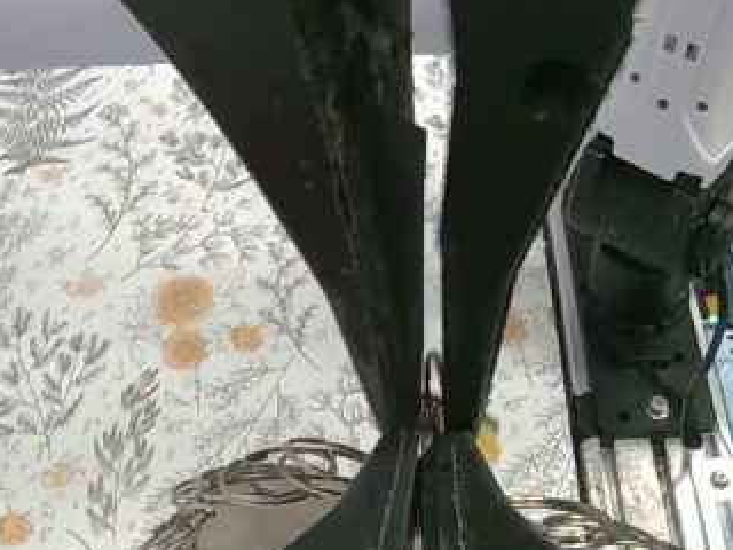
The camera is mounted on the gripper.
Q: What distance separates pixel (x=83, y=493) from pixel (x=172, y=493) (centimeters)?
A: 5.2
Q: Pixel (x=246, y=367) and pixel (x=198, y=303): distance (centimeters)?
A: 6.3
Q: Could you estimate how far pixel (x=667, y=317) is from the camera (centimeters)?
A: 53.5
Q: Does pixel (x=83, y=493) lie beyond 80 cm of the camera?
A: No
